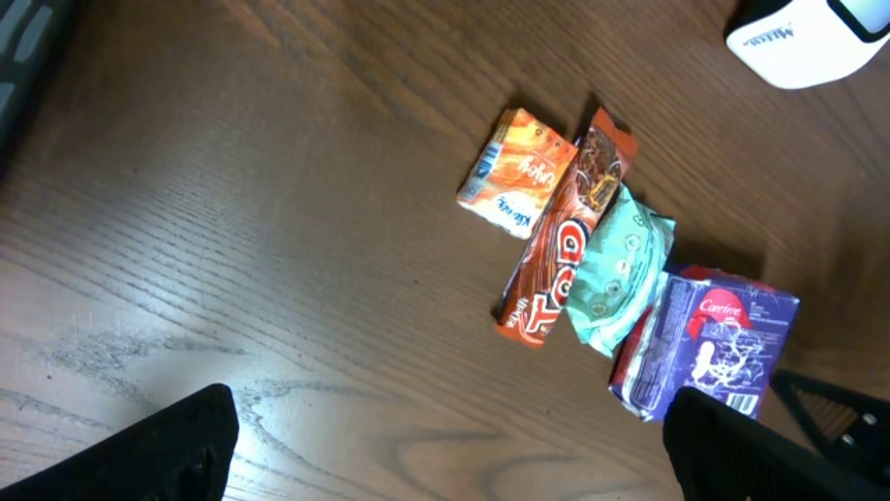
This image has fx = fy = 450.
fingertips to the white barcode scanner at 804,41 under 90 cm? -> Yes.
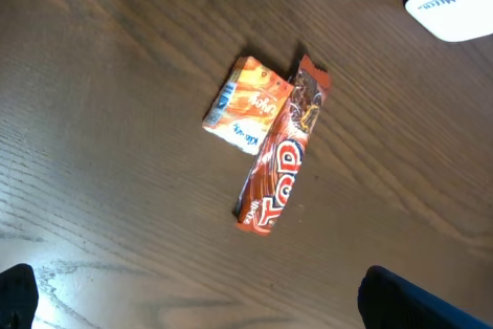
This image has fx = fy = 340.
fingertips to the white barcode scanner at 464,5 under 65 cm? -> Yes.
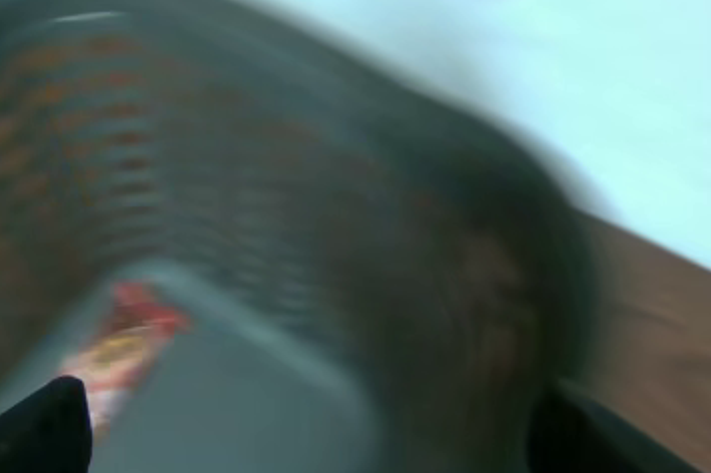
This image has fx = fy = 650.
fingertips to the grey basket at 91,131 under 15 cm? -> No.
